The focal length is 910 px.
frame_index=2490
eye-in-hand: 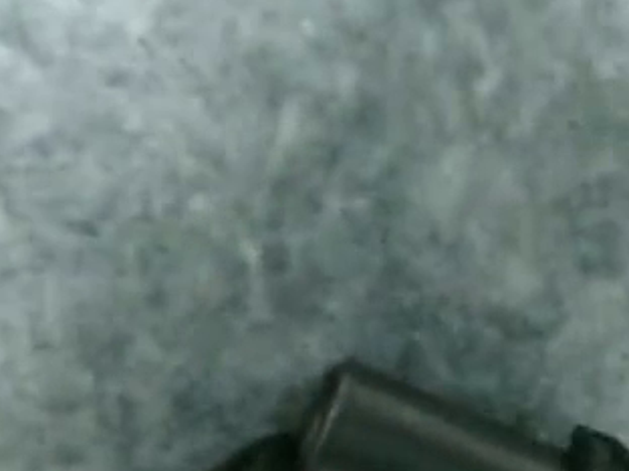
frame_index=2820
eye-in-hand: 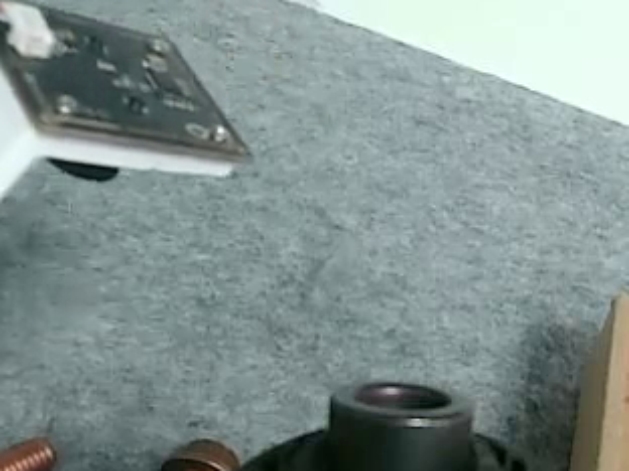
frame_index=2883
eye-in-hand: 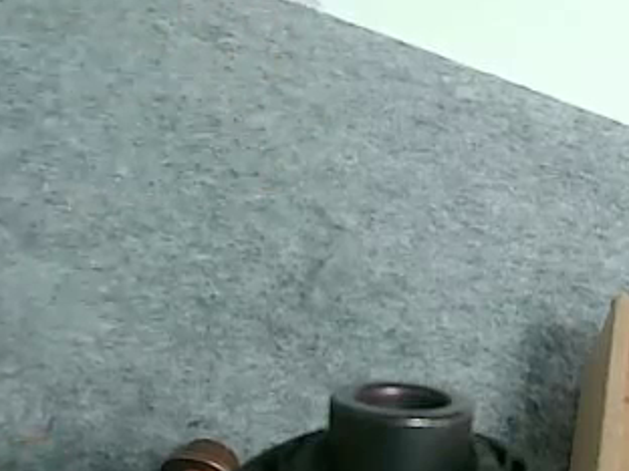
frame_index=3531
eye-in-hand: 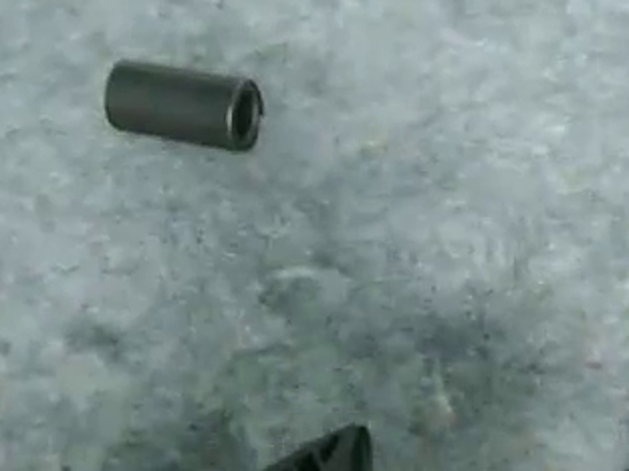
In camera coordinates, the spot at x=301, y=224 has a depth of 8.5 inches.
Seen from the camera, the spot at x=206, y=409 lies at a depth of 7.8 inches.
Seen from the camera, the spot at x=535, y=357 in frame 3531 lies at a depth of 7.5 inches.
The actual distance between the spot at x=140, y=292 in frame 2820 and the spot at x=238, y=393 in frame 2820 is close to 2.0 inches.
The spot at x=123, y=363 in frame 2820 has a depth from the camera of 10.6 inches.
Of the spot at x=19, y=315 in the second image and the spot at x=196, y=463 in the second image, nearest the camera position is the spot at x=196, y=463 in the second image.
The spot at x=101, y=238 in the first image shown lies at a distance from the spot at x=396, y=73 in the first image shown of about 1.6 inches.
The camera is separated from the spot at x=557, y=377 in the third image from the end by 11.4 inches.
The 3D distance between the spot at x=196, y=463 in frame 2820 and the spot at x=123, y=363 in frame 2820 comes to 2.0 inches.
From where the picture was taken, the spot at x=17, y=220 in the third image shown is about 12.3 inches away.
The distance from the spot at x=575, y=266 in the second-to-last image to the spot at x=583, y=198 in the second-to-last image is 2.0 inches.
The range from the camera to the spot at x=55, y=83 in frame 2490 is 4.3 inches.
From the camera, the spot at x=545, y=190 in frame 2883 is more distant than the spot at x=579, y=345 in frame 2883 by 3.0 inches.
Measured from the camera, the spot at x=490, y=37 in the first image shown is 4.4 inches away.
